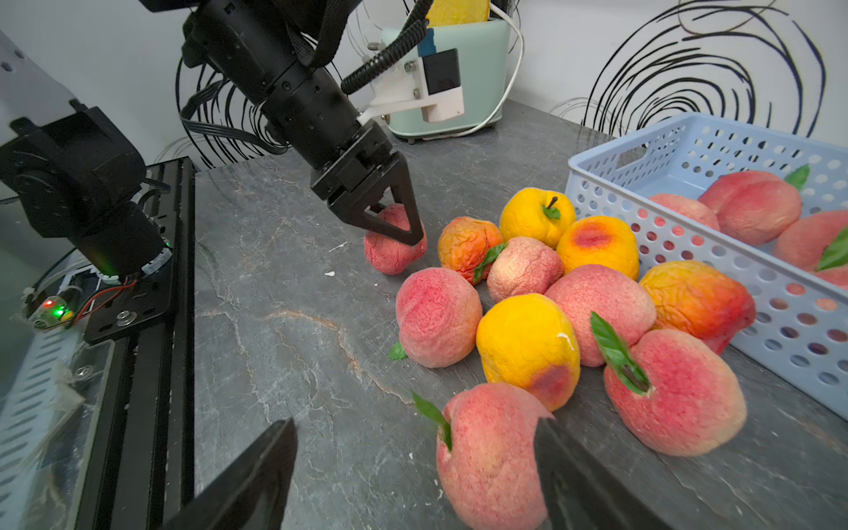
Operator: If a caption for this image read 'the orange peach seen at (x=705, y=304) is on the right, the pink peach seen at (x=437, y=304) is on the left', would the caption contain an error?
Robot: no
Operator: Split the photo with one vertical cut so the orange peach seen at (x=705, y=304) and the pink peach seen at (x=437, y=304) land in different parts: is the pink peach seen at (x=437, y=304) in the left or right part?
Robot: left
